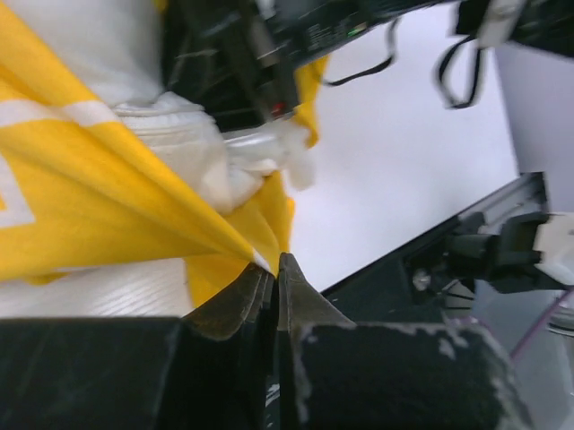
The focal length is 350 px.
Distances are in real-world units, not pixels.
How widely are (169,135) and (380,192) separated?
31.7 cm

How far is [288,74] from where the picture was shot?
6.99 inches

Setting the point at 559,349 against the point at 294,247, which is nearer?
the point at 294,247

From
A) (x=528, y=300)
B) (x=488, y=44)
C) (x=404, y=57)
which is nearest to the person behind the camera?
(x=488, y=44)

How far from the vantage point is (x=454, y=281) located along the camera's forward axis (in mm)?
508

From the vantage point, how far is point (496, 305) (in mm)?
572

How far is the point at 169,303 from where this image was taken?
30.2 cm

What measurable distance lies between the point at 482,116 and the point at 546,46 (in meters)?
0.467

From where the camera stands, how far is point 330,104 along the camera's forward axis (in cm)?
39.9

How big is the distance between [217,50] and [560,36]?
146mm

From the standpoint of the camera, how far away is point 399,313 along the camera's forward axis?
44.9cm

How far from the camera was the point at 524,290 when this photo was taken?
15.76 inches

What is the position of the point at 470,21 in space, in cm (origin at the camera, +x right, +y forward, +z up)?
(8.1, 15.7, 9.0)

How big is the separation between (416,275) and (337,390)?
0.469 m

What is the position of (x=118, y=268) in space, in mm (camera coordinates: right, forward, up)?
(-139, 281, -40)

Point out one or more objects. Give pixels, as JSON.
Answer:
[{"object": "pillowcase", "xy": [108, 198]}]

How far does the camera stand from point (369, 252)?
1.401 ft

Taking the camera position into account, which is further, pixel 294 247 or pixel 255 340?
pixel 294 247
